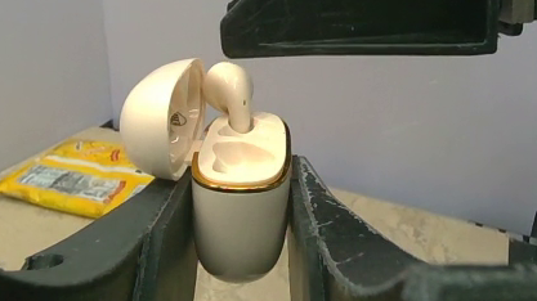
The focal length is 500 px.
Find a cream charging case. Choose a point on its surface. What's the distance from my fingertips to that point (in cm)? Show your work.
Where the fingertips would meet: pixel (244, 172), depth ~ 14.8 cm
Cream charging case: pixel (240, 169), depth ~ 11.2 cm
Ahead = object depth - fingertip depth = 11.2 - 14.8 = -3.6 cm
Right of the fingertips ~ 0.1 cm
Down from the fingertips ~ -0.7 cm
Straight-line distance = sqrt(ahead**2 + right**2 + down**2) = sqrt((-3.6)**2 + 0.1**2 + (-0.7)**2) = 3.7 cm
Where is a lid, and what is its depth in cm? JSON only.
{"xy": [162, 113], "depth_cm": 10.6}
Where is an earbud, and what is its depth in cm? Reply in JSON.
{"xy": [228, 84], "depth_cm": 14.1}
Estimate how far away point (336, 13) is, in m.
0.151
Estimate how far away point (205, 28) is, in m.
0.808
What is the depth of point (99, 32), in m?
0.892
